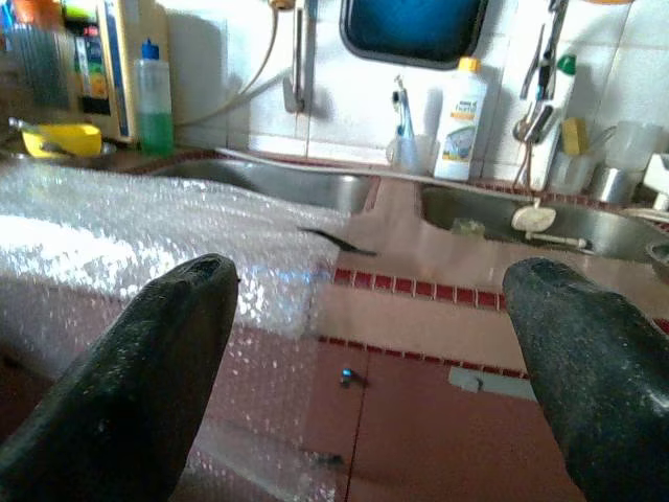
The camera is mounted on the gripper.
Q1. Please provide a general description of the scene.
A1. The photo shows a kitchen counter with two metal sink basins set against a white tiled wall. Bottles and various kitchen items stand along the back, and a shiny, translucent sheet covers the left part of the counter. Two dark gripper fingers extend into view from the lower left and lower right.

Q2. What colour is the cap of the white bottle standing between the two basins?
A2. Yellow-orange

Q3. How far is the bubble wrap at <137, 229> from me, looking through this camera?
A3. Around 42.4 cm.

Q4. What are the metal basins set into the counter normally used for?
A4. Washing dishes and hands

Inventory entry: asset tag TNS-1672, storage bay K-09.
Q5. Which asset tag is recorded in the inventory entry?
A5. The recorded asset tag is TNS-1672.

